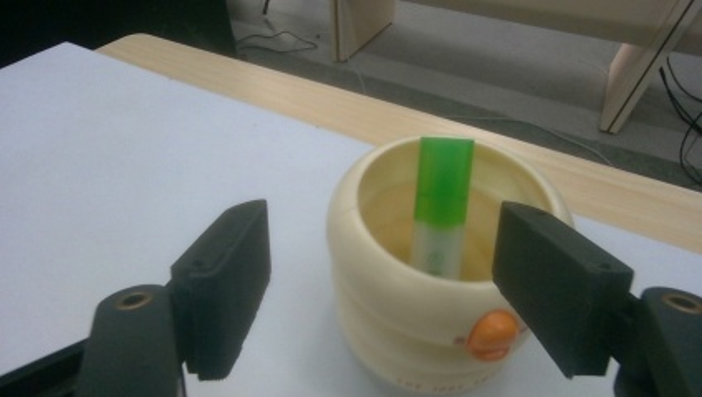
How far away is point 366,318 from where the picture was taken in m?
0.150

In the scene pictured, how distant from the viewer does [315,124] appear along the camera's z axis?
374 mm

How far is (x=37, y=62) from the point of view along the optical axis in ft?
1.411

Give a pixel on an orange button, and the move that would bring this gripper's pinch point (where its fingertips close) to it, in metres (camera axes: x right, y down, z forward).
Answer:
(490, 333), offset (0.037, 0.038, 0.005)

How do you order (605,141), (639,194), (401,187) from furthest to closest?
(605,141)
(639,194)
(401,187)

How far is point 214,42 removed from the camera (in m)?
1.337

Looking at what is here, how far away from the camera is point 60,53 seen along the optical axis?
0.442 meters

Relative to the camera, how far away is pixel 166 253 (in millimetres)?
251

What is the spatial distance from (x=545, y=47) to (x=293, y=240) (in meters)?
2.006

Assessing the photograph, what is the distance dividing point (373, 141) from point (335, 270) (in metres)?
0.220

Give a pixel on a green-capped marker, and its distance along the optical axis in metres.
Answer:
(442, 205), 0.161 metres

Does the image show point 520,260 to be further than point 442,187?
No

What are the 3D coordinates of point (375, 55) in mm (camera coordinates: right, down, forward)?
(119, -691, 1736)

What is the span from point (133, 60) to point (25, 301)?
355mm

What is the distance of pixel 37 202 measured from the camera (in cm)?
28.5

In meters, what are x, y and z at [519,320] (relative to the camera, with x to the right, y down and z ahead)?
(0.057, 0.041, 0.120)

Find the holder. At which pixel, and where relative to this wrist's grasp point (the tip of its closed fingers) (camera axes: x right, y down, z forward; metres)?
(429,290), offset (0.018, 0.025, 0.010)

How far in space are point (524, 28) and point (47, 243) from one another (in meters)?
2.234

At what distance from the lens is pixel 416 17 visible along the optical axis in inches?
79.45

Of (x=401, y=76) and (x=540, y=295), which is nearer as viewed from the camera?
(x=540, y=295)
